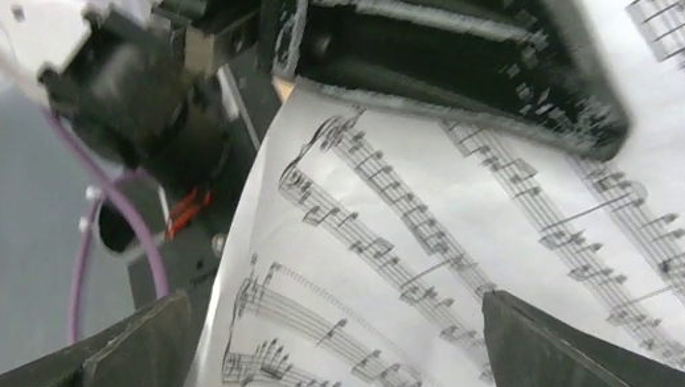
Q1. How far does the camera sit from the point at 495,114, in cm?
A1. 13.5 cm

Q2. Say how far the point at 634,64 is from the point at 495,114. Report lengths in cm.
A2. 3.2 cm

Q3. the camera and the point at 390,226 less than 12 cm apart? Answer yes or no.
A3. no

